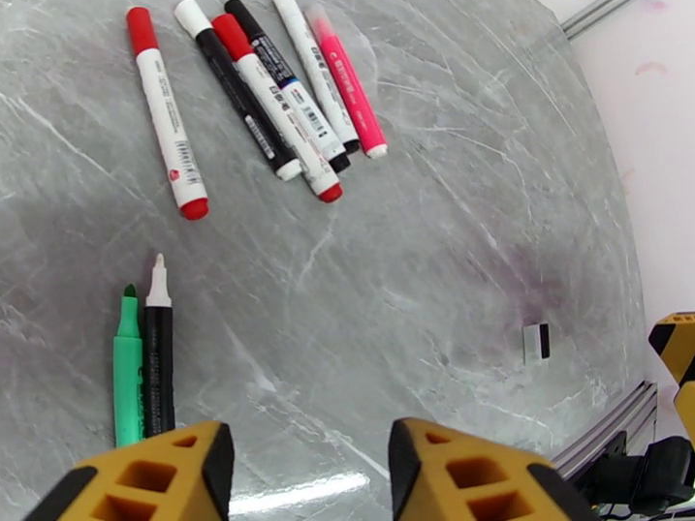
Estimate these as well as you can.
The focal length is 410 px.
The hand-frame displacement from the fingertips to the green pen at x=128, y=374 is 8.8 centimeters to the left, 4.7 centimeters down and 6.0 centimeters forward.
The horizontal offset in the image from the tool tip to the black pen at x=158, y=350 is 7.5 centimeters to the left.
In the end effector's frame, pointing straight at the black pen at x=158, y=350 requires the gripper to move down.
